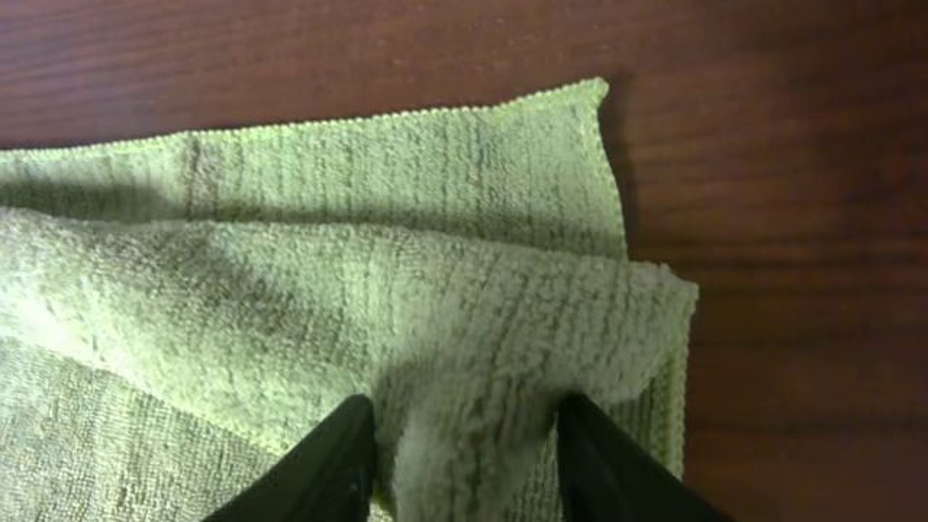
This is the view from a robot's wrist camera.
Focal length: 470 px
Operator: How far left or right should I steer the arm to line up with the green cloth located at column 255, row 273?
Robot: left: 52 millimeters
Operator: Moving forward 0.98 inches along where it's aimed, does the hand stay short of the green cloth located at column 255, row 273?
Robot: yes
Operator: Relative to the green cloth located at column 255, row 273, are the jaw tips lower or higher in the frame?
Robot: lower
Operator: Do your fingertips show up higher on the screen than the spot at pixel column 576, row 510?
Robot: yes
